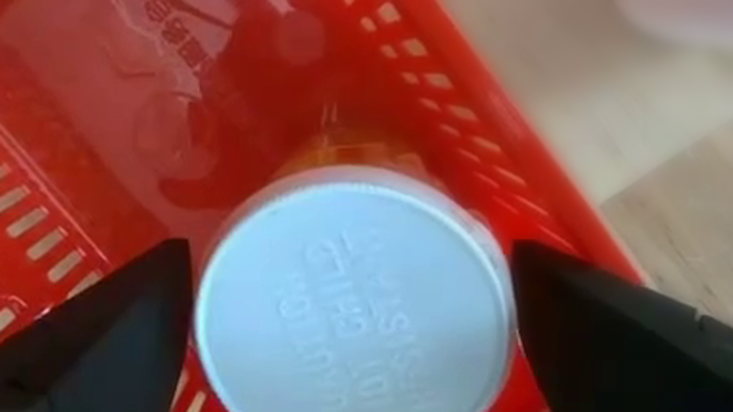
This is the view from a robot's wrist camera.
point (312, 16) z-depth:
14 cm
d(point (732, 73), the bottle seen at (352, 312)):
11 cm
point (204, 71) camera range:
15 cm
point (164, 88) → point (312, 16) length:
4 cm
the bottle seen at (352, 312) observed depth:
9 cm
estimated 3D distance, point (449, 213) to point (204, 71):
9 cm
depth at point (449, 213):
9 cm
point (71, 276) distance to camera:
15 cm
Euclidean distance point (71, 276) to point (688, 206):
15 cm
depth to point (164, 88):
15 cm
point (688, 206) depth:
16 cm
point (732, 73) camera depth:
15 cm
